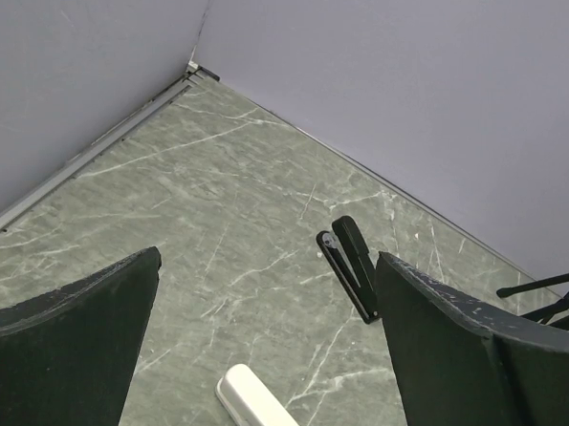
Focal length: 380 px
depth reading for the point at (x=358, y=47)	26 inches
distance camera to the point at (x=456, y=355)	3 inches
nearer the camera, the point at (x=438, y=31) or the point at (x=402, y=201)	The point at (x=438, y=31)
measured depth of the point at (x=471, y=218)	32 inches
